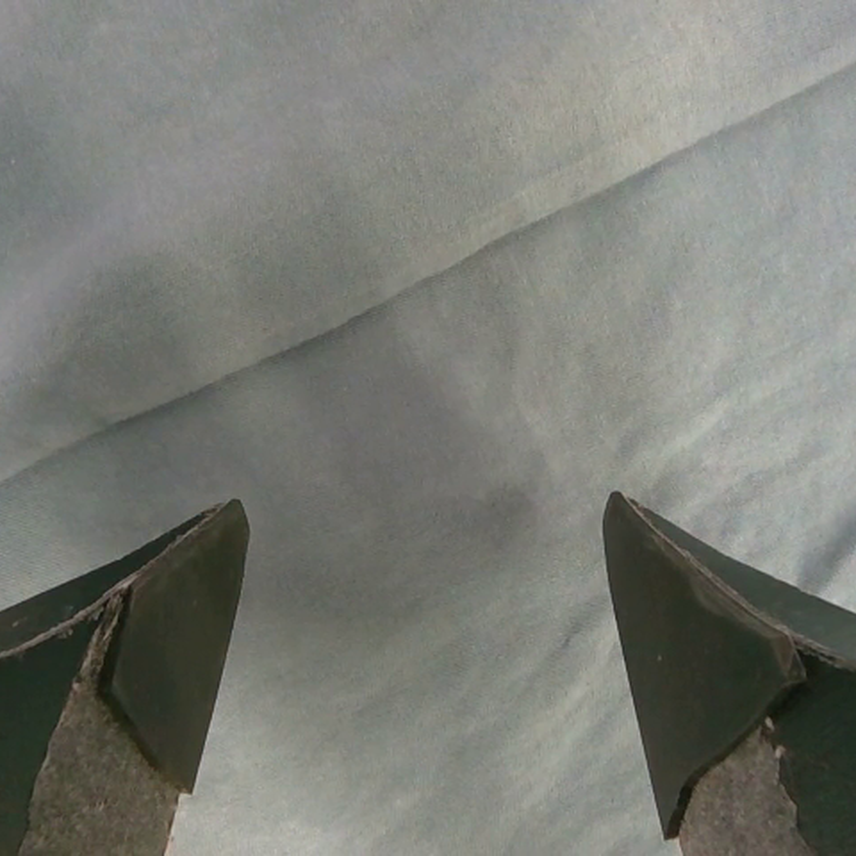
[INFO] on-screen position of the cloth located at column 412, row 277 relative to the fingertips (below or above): Above.
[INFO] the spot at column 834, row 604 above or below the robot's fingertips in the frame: Below.
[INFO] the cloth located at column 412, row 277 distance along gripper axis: 4.7 centimetres.
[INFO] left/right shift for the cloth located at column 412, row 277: 0.2 centimetres left.
